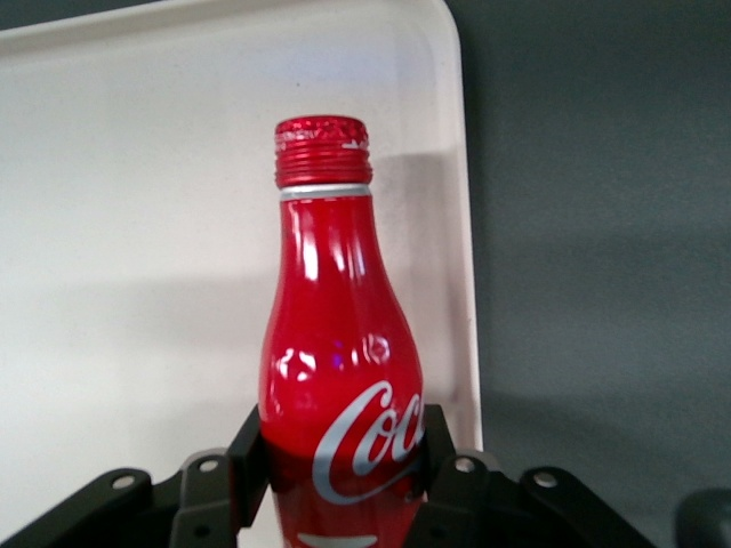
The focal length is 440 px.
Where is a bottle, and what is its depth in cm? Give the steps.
Location: (340, 400)
Opposite edges: (266, 331), (409, 331)
Apparent span = 409 - 266 = 143 px
Actual span ~ 4.1 cm
Distance = focal length * actual span / apparent span = 440 * 4.1 / 143 = 12.6 cm
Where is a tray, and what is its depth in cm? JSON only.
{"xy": [141, 113], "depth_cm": 20.2}
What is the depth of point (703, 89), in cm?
16.5
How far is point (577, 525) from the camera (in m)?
0.083
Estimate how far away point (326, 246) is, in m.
0.120
